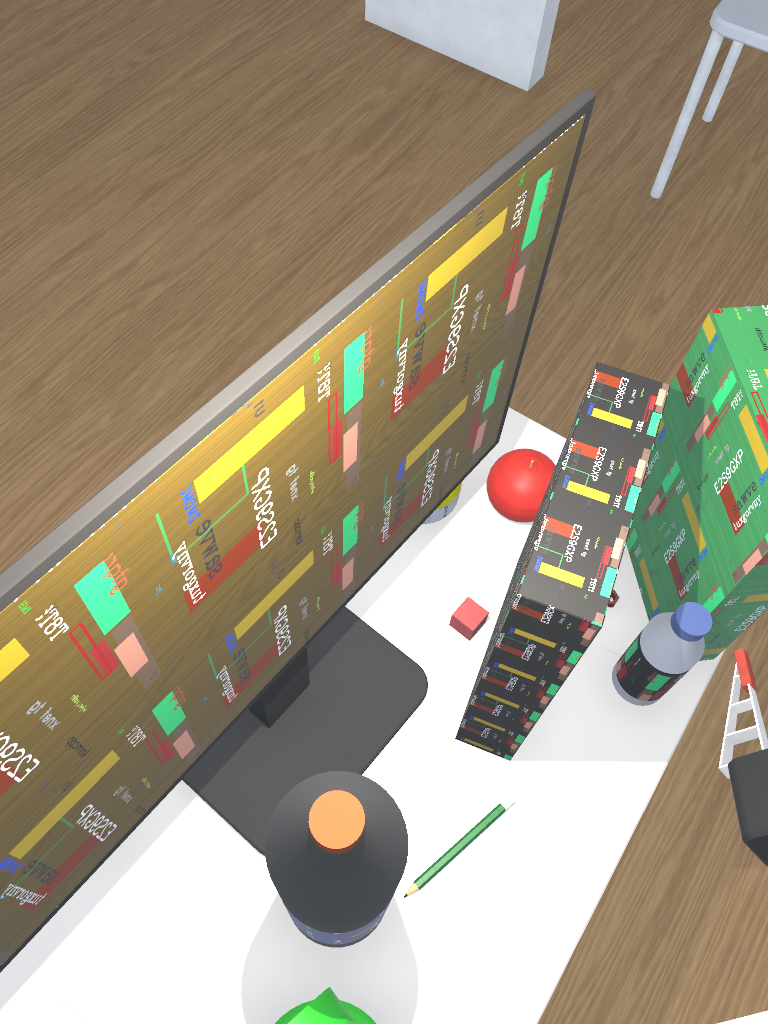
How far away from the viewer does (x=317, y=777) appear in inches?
21.15

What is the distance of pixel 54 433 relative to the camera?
1.761 m

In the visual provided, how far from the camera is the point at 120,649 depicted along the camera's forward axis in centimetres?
42.4

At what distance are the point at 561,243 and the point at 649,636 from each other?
159.1cm

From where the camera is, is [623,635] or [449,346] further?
[623,635]

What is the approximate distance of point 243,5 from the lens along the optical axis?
2565 mm

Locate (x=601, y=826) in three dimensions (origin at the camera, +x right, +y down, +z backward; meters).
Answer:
(0.194, 0.280, -0.761)

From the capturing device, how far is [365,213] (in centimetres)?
213.4

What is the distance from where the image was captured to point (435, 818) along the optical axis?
758 millimetres

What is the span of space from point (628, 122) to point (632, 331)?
774 millimetres

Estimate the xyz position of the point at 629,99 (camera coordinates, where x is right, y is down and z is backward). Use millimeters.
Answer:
(695, -1167, -2419)

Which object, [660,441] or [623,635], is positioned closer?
[660,441]

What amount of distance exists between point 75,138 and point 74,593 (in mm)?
2227

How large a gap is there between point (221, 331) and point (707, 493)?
1.415m

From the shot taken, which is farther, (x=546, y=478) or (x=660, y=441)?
(x=546, y=478)

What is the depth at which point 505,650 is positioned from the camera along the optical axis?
0.590m

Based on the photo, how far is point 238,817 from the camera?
0.741 metres
